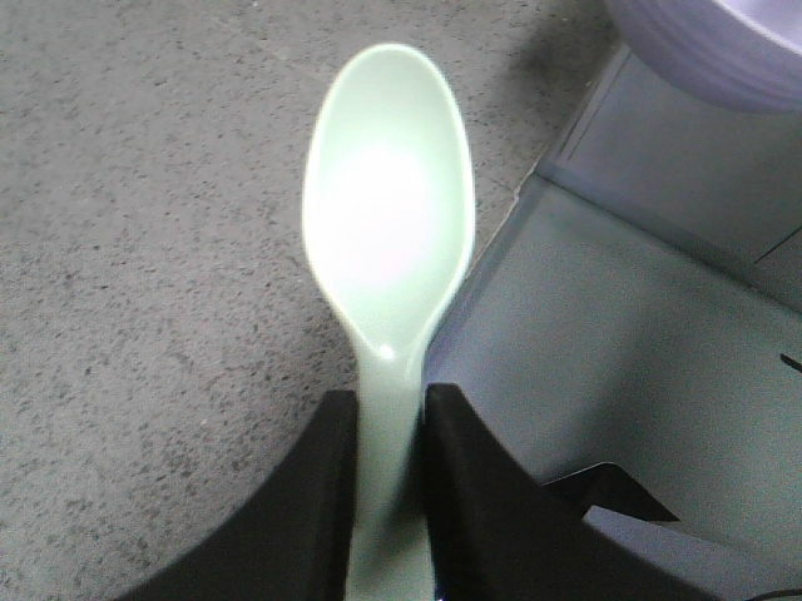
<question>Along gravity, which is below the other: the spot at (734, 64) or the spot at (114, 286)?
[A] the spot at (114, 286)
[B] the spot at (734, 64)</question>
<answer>A</answer>
